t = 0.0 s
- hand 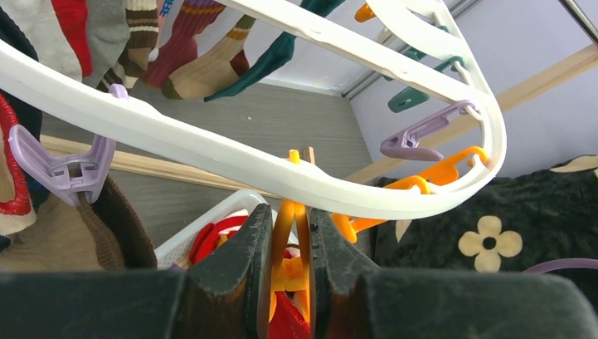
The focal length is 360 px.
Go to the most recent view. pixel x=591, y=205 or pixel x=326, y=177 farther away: pixel x=591, y=205
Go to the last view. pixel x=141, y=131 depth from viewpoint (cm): 11.0
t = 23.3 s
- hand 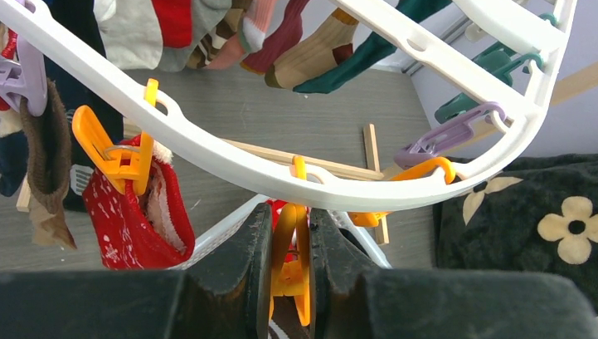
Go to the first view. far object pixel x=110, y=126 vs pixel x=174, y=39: pixel x=174, y=39
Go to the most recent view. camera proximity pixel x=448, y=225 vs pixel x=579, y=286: pixel x=579, y=286
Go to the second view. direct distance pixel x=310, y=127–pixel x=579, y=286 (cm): 53.5
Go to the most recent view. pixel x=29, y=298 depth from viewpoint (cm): 3.2
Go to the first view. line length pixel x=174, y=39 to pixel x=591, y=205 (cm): 71.0
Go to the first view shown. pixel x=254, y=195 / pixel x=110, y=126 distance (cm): 49.0
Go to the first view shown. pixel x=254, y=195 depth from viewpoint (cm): 59.5
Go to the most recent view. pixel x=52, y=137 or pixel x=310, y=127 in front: pixel x=52, y=137
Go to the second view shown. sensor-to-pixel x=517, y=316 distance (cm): 3.1
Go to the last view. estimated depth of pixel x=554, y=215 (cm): 60.2
